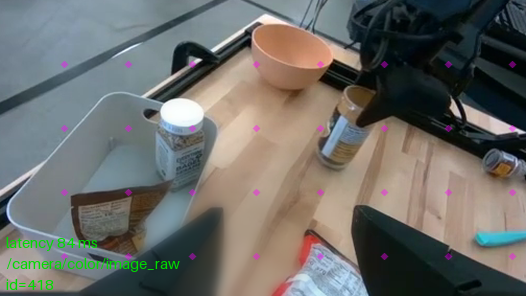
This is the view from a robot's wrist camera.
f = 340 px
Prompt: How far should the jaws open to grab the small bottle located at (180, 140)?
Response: Approximately 53 millimetres.

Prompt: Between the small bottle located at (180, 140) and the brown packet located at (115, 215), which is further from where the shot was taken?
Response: The small bottle.

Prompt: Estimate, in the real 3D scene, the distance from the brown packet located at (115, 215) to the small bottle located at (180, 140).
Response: Approximately 107 millimetres.

